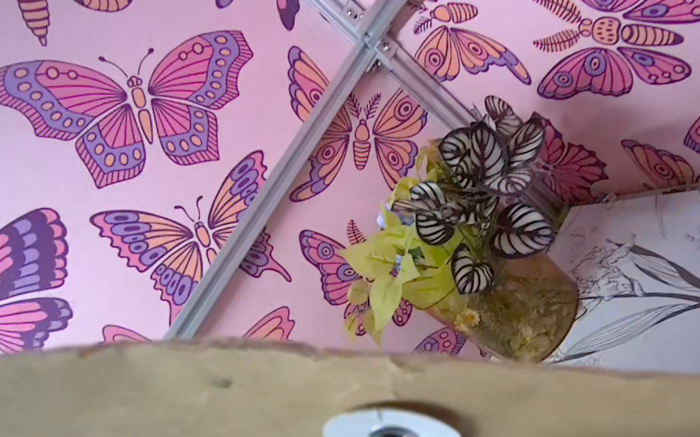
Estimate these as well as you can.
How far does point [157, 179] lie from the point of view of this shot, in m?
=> about 0.721m
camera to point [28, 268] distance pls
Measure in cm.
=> about 68.2cm
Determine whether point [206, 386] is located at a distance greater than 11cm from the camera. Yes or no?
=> no
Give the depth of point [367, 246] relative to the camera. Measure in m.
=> about 0.569m
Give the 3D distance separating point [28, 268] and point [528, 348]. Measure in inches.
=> about 24.6in
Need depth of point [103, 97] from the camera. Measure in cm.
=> about 71.6cm
